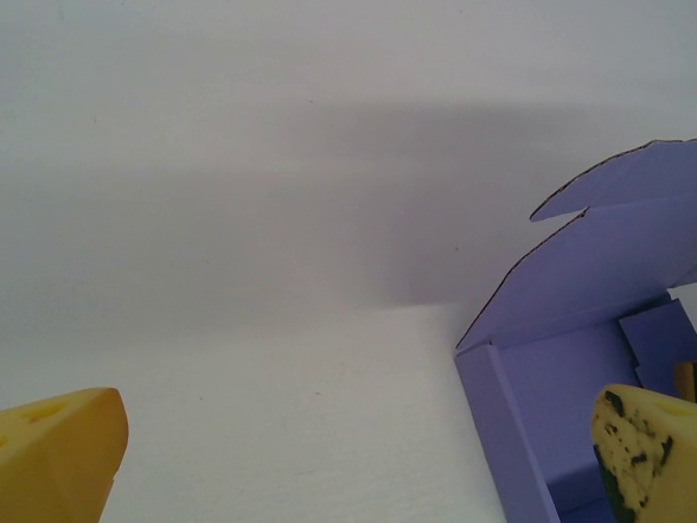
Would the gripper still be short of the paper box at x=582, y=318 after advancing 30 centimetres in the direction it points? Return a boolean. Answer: false
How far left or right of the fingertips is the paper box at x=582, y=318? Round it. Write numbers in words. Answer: right: fifteen centimetres
